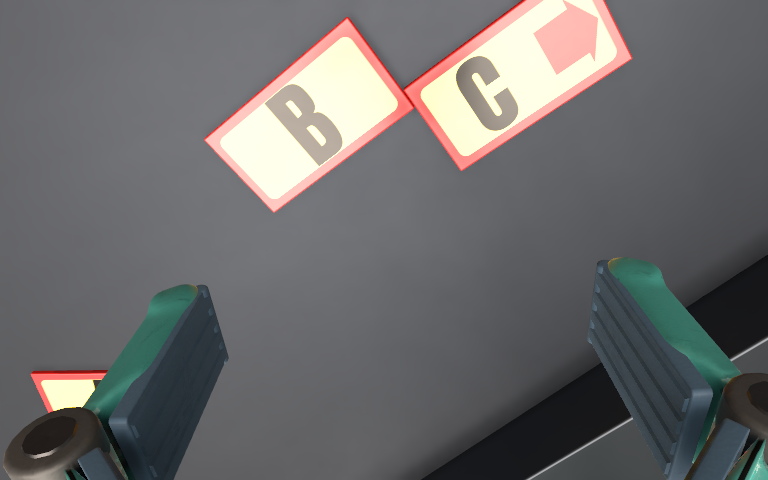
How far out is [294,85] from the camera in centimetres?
26.2

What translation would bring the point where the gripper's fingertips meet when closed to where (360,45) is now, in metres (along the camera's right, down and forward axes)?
(-0.016, -0.113, 0.118)

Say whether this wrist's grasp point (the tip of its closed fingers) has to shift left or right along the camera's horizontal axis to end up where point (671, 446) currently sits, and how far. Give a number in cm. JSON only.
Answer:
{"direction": "right", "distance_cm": 4.8}

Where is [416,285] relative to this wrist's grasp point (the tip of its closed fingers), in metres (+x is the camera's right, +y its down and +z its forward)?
(0.016, 0.011, 0.190)

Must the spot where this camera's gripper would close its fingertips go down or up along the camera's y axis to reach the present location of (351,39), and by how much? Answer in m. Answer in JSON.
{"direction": "up", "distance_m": 0.115}

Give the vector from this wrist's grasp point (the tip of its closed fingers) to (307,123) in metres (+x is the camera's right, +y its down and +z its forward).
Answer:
(-0.045, -0.079, 0.137)

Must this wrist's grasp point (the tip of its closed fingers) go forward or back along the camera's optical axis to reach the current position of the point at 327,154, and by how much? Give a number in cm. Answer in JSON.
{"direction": "forward", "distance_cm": 14.5}

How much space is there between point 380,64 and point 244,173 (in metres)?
0.10

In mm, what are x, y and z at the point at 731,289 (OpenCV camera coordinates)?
(210, 30, 313)

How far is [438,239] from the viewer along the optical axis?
309 mm

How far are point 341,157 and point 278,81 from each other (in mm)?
50

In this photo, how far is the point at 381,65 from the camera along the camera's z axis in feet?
0.84

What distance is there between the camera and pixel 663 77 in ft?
0.86

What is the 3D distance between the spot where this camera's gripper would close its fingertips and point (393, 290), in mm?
193

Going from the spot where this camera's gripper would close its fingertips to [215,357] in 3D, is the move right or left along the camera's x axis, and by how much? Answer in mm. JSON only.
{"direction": "left", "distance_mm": 48}

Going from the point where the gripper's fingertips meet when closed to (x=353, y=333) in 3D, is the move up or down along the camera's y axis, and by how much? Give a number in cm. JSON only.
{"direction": "down", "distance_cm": 4.4}

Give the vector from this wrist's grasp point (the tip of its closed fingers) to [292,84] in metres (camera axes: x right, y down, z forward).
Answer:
(-0.051, -0.097, 0.127)

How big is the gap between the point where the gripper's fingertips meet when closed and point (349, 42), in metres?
0.17

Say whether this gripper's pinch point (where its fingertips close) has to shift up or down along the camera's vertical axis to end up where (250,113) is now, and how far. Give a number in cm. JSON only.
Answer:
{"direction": "up", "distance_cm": 8.4}

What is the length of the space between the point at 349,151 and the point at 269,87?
0.171ft
